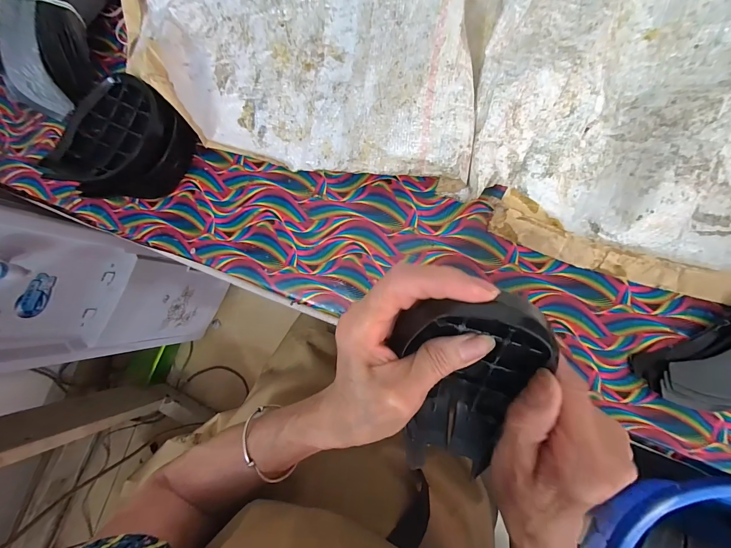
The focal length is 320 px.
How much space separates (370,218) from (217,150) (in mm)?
189

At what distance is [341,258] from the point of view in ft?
1.081

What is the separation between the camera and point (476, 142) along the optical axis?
0.914 feet

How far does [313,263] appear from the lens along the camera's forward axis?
331 mm

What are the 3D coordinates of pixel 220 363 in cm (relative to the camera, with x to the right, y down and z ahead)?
(-50.5, 31.1, 112.2)

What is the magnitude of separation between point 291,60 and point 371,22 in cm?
9.3

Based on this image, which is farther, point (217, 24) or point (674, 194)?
point (217, 24)

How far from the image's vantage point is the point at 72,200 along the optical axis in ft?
1.284

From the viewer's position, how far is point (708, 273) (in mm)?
276

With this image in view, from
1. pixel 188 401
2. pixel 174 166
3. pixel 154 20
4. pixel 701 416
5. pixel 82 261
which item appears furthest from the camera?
pixel 188 401

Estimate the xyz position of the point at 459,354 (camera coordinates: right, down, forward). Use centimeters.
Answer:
(5.2, 4.5, 18.0)

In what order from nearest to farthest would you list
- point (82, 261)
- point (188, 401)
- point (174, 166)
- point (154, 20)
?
1. point (174, 166)
2. point (154, 20)
3. point (82, 261)
4. point (188, 401)

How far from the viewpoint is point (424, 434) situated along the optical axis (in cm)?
21.7

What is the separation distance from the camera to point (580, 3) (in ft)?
0.968

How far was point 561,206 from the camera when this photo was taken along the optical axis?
0.297 m

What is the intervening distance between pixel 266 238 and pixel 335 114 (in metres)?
0.145

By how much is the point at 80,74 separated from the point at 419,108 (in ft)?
1.299

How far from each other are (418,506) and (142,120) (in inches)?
18.59

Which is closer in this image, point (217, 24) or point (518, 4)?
point (518, 4)

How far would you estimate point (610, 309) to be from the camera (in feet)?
0.949

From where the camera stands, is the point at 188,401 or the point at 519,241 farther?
the point at 188,401

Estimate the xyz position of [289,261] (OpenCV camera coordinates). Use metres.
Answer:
(-0.078, -0.013, 0.335)

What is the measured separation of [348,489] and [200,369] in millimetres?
941
